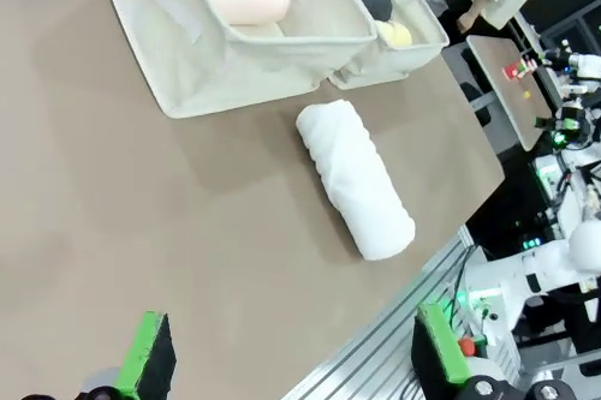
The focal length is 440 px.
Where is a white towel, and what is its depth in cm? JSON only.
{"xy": [361, 191], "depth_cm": 52.2}
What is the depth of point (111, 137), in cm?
39.7
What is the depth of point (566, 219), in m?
1.78
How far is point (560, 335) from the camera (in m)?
2.25
